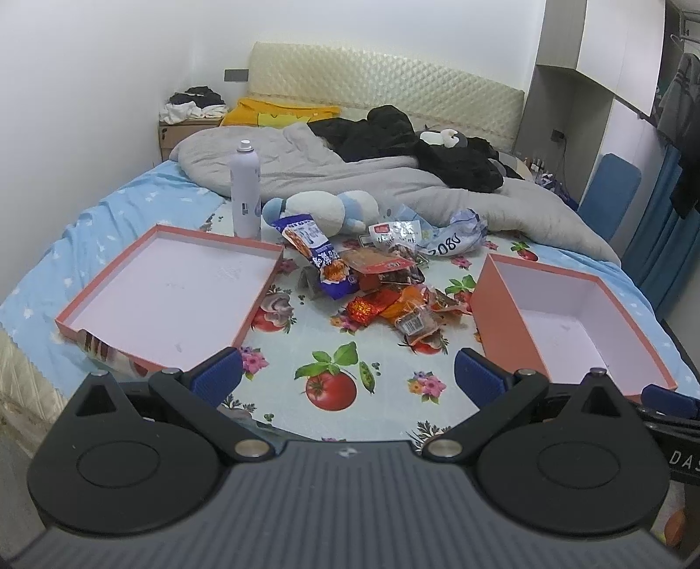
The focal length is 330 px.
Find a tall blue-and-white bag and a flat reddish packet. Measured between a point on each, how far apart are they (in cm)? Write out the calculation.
Tall blue-and-white bag: at (317, 254), depth ≈ 56.8 cm
Flat reddish packet: at (379, 263), depth ≈ 59.1 cm
Offset across the image ≈ 10.9 cm
Depth offset = 59.1 − 56.8 = 2.3 cm
Total distance = √(offset across the image² + depth offset²) = √(10.9² + 2.3²) = 11.1 cm
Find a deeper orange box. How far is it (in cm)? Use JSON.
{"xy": [499, 315], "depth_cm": 48.8}
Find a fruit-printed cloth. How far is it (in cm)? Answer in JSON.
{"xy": [333, 385], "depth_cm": 42.7}
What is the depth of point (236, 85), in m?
1.85
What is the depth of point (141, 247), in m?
0.59
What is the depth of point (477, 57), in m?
1.68
